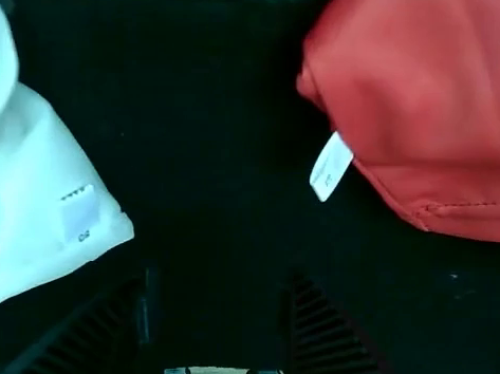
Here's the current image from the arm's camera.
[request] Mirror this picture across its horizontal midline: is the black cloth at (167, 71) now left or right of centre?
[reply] left
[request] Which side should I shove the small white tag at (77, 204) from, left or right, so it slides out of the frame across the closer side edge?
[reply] right
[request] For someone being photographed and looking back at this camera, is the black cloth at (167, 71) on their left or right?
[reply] right
